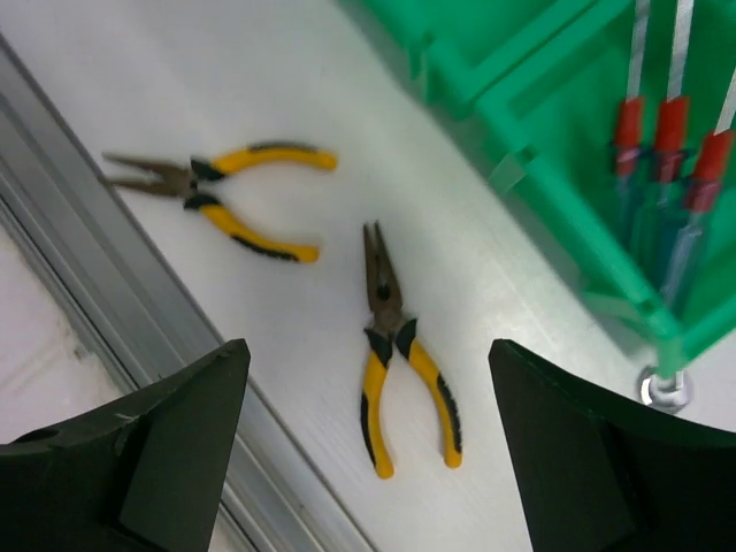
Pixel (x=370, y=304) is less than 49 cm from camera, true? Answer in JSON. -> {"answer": true}
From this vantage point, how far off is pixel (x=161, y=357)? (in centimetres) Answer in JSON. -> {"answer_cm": 31.1}
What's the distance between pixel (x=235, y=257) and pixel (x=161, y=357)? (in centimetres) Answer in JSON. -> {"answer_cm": 8.8}
